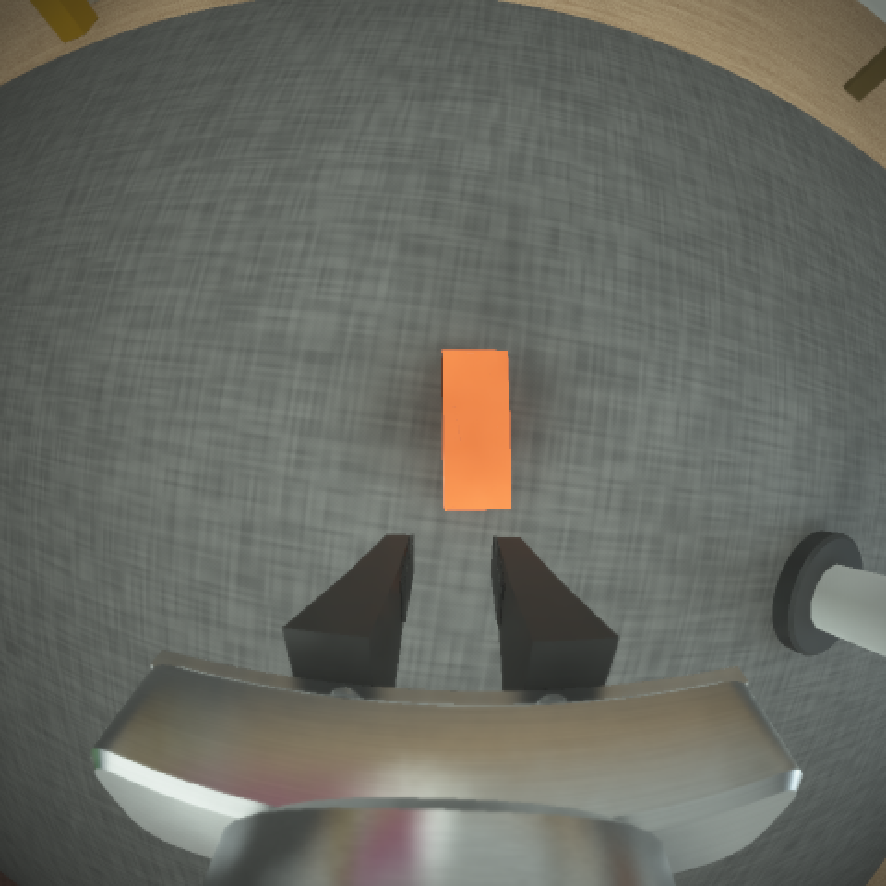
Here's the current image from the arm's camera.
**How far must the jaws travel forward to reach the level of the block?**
approximately 8.1 centimetres

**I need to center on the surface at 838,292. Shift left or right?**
right

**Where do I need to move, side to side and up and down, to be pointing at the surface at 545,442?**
right by 4.8 centimetres / up by 0.7 centimetres

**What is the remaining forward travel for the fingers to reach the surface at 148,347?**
approximately 10.8 centimetres

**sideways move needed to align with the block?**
right by 0.9 centimetres

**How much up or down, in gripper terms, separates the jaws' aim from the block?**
up by 1.9 centimetres

